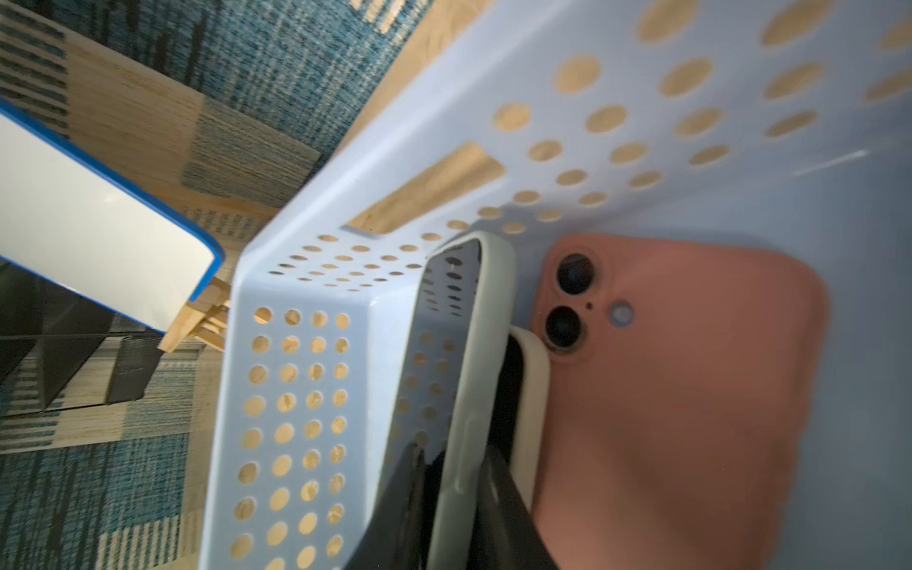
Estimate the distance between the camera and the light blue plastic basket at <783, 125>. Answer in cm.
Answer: Close to 7.5 cm.
